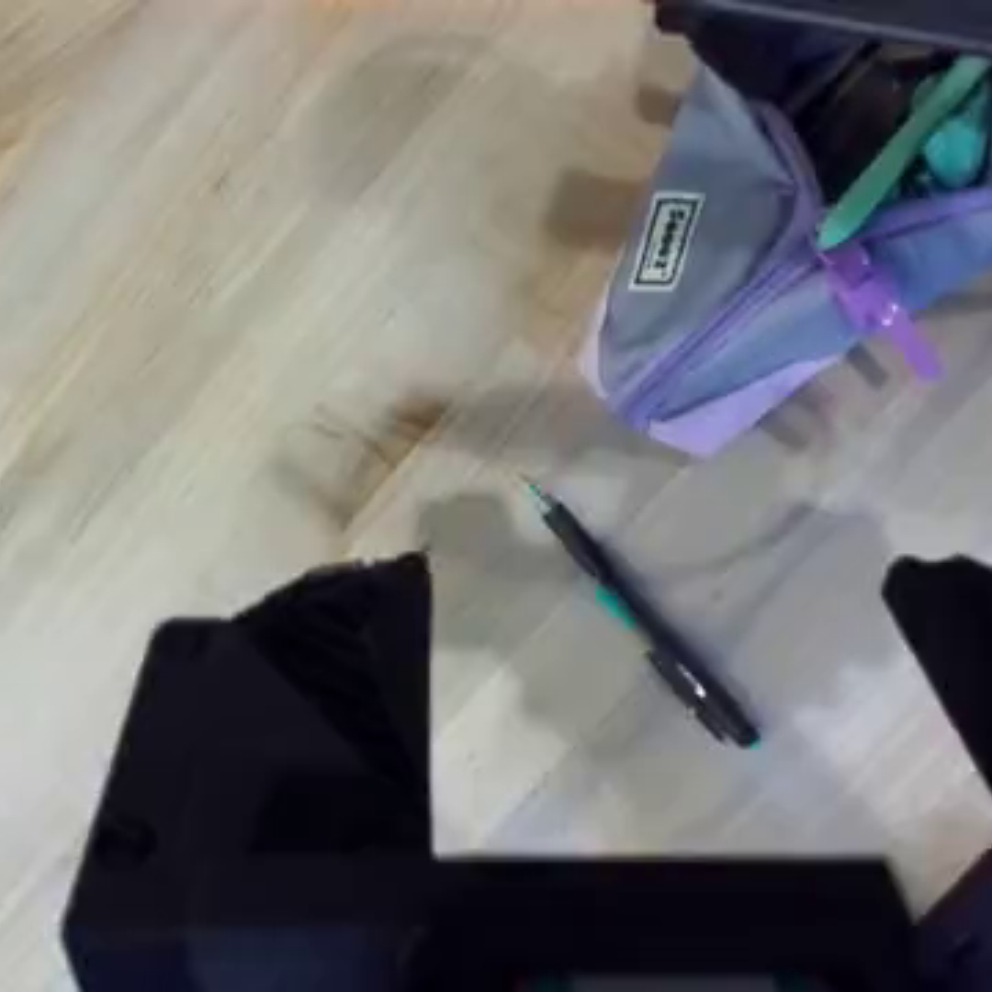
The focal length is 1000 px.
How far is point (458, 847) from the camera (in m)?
0.441
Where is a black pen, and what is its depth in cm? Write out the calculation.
Location: (646, 621)
Edge pixels: (529, 485), (748, 747)
Apparent size = sqrt((748 - 529)^2 + (747 - 485)^2) = 341 px
True size: about 14.1 cm
Distance = focal length * true size / apparent size = 1000 * 14.1 / 341 = 41.3 cm
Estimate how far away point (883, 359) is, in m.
0.414
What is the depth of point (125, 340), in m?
0.460
